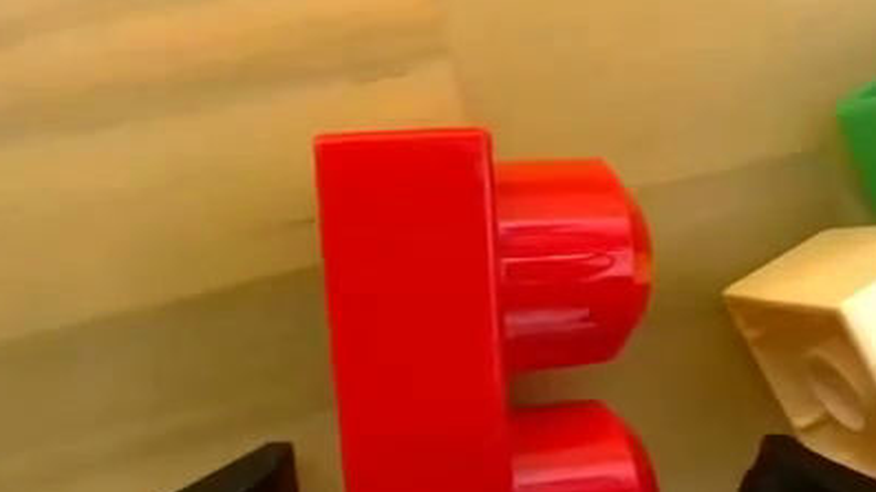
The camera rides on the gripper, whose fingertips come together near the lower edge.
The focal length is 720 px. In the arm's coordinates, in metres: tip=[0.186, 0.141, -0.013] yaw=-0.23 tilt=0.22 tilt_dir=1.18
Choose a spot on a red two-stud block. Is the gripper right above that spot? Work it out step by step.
Red two-stud block: pixel (484, 252)
Where the gripper would land: (520, 468)
Offset right in the picture ≈ -0.008 m
Offset up in the picture ≈ 0.032 m
Picture right, in the arm's axes = (cos(yaw), sin(yaw)) = (cos(-0.23), sin(-0.23)) = (0.974, -0.228)
Picture up, in the arm's axes = (-sin(yaw), cos(yaw)) = (0.228, 0.974)
Move = offset right × picture right + offset up × picture up = -0.008 × (0.974, -0.228) + 0.032 × (0.228, 0.974) = (0.000, 0.033) m
Goal = tip + move = (0.186, 0.141) + (0.000, 0.033) = (0.186, 0.174) m
Length of the move = √(0.000² + 0.033²) = 0.033 m
Lined up (within 0.02 m)? 0.033 ≥ 0.02, so no
